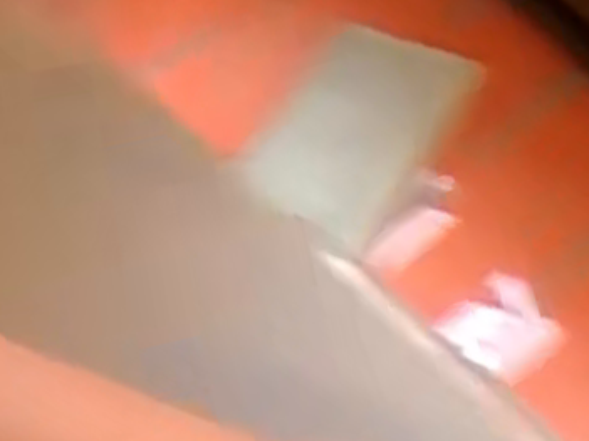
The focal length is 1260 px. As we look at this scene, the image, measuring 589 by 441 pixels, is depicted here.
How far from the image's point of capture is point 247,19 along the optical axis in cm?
92.8

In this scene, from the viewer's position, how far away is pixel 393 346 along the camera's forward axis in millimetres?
480

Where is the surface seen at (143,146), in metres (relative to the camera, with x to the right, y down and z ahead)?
(-0.066, -0.032, 0.550)

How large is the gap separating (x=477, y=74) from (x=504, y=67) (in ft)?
0.071

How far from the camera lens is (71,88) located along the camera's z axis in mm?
535

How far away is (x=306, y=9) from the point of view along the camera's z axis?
35.75 inches

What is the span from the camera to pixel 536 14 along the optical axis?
86.5 cm

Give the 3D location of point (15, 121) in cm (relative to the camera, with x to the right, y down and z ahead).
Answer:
(-11.9, -4.2, 53.7)

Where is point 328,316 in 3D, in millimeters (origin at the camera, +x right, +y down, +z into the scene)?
(13, 37, 496)

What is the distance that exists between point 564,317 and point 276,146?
0.663ft

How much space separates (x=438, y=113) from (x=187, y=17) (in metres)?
0.261

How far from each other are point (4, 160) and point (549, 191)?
373 mm

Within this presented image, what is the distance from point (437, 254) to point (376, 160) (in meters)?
0.074

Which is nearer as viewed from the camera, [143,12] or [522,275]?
[522,275]

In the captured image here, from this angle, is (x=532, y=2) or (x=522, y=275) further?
(x=532, y=2)

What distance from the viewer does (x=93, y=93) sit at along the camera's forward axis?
534 millimetres

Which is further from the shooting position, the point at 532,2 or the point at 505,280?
the point at 532,2

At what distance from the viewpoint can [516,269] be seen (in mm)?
759

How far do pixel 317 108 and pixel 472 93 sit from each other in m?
0.106

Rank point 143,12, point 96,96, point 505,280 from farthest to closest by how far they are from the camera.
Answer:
point 143,12 > point 505,280 > point 96,96

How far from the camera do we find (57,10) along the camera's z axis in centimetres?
93.3

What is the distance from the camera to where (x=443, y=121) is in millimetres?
809

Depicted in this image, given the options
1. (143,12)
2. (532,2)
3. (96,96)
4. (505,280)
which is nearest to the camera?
(96,96)
